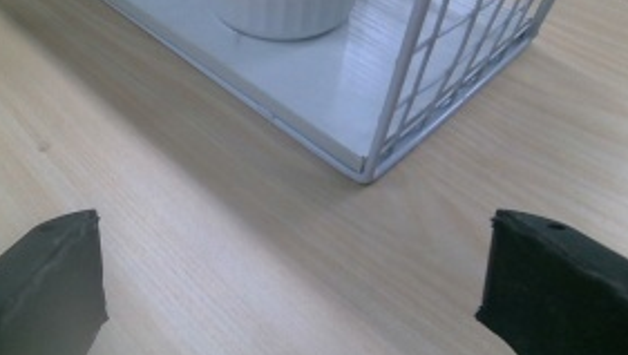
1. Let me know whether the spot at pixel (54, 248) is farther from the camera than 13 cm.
nope
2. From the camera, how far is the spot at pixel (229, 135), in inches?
It's 8.9 in away.
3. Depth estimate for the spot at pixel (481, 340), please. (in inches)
Close to 6.9 in.
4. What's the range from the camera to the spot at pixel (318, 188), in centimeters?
The camera is 21.2 cm from the spot at pixel (318, 188).
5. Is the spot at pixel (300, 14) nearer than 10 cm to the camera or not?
nope
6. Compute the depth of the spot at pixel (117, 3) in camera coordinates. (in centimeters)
Looks like 27.4 cm.
